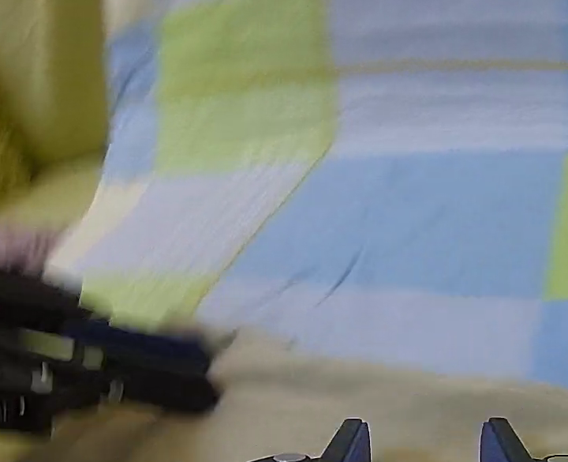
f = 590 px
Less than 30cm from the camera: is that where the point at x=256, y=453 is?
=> Yes.
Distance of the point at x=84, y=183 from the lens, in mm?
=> 671
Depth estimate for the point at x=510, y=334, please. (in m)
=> 0.219
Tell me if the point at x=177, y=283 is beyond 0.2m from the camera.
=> Yes.
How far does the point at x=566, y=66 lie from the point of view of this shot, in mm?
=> 359
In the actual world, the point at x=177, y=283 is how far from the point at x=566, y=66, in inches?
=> 11.4
